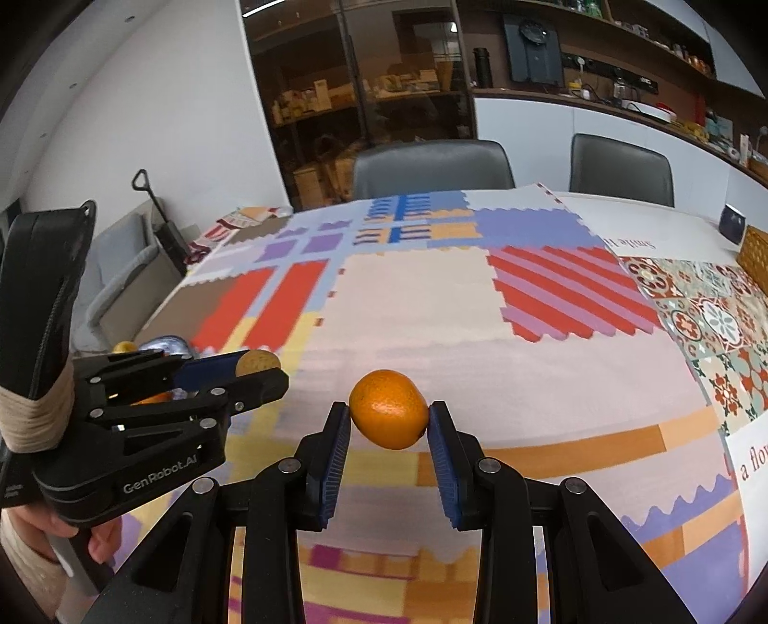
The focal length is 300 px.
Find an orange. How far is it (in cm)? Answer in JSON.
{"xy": [388, 408], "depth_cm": 11.1}
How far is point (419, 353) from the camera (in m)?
0.249
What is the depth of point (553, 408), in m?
0.187
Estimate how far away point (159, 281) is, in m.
1.567
